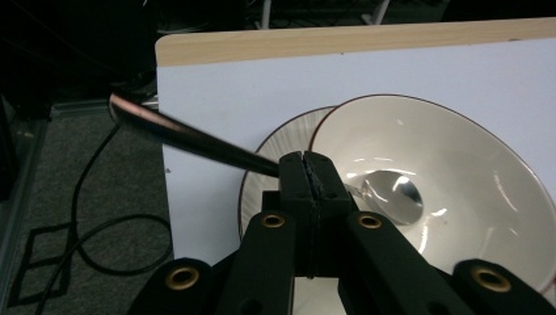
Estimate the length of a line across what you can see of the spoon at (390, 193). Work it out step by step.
Actual size: about 3.8 cm
Endpoints: (364, 180), (423, 211)
Size in pixels = sqrt((423 - 364)^2 + (211 - 180)^2) = 67 px
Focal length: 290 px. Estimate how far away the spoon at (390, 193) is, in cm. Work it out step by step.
Distance = focal length * actual size / size in pixels = 290 * 3.8 / 67 = 16.4 cm
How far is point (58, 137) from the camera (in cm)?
100.0
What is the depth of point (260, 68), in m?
0.290
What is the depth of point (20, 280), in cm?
72.6
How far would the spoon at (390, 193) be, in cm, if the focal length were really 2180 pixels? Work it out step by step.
Distance = focal length * actual size / size in pixels = 2180 * 3.8 / 67 = 123.6 cm
